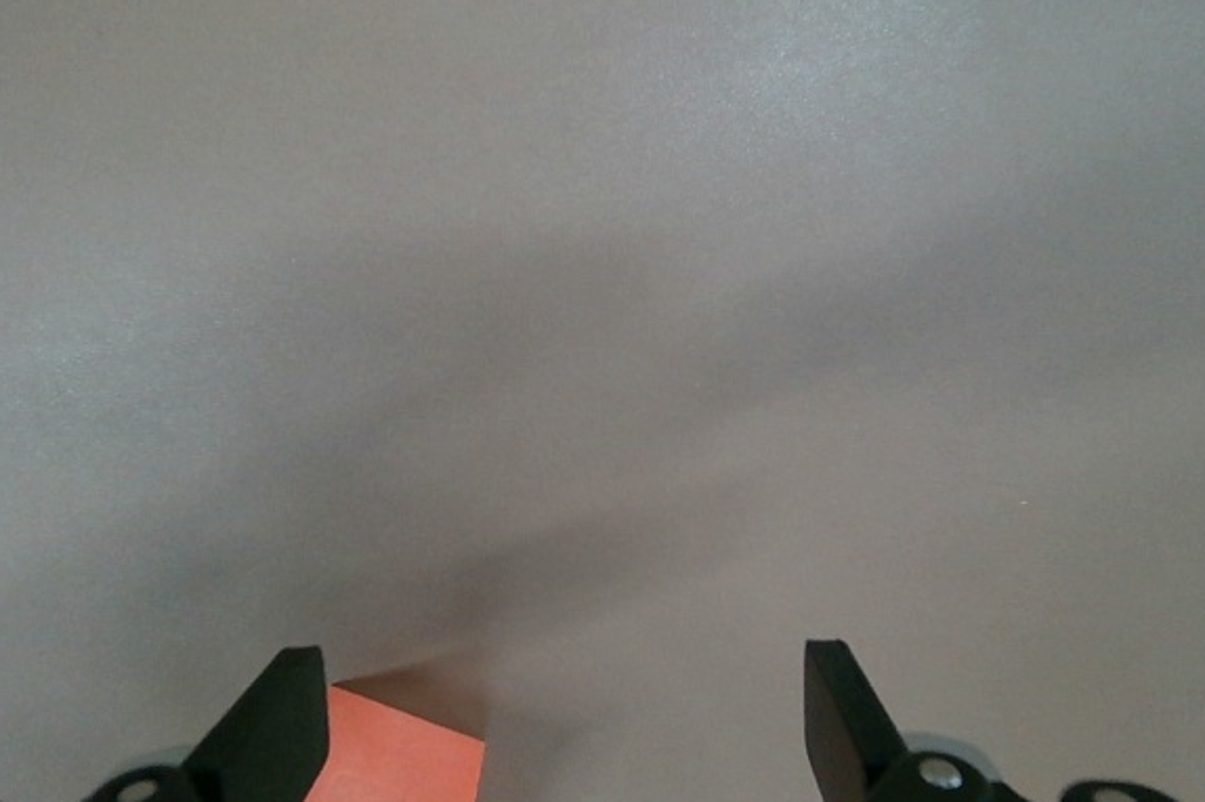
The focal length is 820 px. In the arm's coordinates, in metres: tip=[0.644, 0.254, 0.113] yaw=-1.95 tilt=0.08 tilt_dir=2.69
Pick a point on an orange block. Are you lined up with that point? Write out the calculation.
Orange block: pixel (395, 782)
Where the gripper would land: (587, 470)
Error right in the picture: about -0.064 m
Error up in the picture: about -0.098 m
Picture right, in the arm's axes = (cos(yaw), sin(yaw)) = (cos(-1.95), sin(-1.95)) = (-0.370, -0.929)
Picture up, in the arm's axes = (-sin(yaw), cos(yaw)) = (0.929, -0.370)
Move = error right * picture right + error up * picture up = -0.064 * (-0.370, -0.929) + (-0.098) * (0.929, -0.370) = (-0.067, 0.096) m
New position = tip + move = (0.644, 0.254) + (-0.067, 0.096) = (0.577, 0.350) m
Length of the move = sqrt((-0.067)^2 + 0.096^2) = 0.117 m
Lined up (within 0.02 m)? 0.117 >= 0.02, so no
